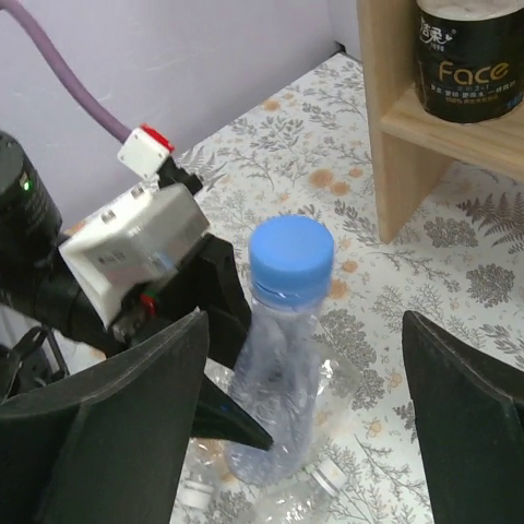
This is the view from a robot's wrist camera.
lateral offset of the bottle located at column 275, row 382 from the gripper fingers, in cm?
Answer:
Left 1.5 cm.
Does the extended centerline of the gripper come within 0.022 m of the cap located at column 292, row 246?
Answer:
Yes.
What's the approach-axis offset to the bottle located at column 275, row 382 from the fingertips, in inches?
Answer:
0.6 in.
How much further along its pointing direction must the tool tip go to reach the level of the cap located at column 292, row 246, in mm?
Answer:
26 mm.
